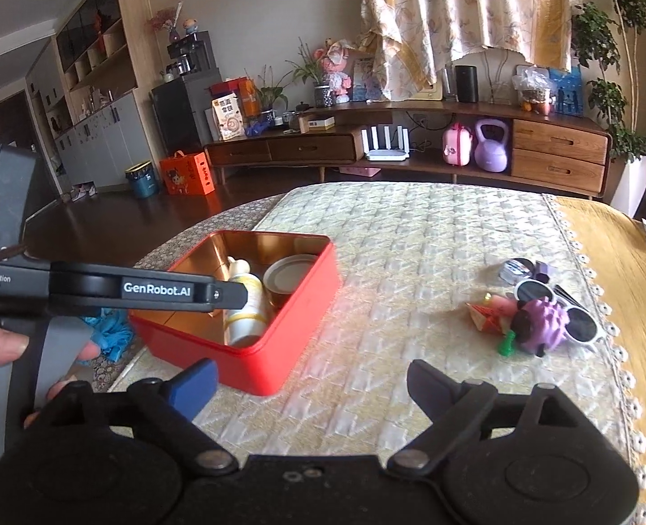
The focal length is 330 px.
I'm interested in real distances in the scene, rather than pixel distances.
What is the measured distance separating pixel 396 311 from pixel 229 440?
0.702 ft

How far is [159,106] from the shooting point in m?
2.231

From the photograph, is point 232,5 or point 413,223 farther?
point 232,5

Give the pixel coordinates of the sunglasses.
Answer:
[582, 326]

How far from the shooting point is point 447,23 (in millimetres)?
1293

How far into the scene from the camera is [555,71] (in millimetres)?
1213

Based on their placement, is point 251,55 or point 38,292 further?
point 251,55

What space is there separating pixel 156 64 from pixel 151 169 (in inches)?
38.68

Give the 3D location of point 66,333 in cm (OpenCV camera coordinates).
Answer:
(-14.9, 3.9, 14.9)

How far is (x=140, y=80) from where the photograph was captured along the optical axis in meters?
2.263

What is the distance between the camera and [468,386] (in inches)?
3.38

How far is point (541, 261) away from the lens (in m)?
0.380

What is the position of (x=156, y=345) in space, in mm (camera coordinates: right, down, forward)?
(-180, 88, 322)

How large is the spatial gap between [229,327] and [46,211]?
206.27 inches

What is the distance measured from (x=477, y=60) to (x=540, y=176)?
726 mm

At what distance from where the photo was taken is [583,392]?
216mm

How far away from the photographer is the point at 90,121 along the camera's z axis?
276.4cm
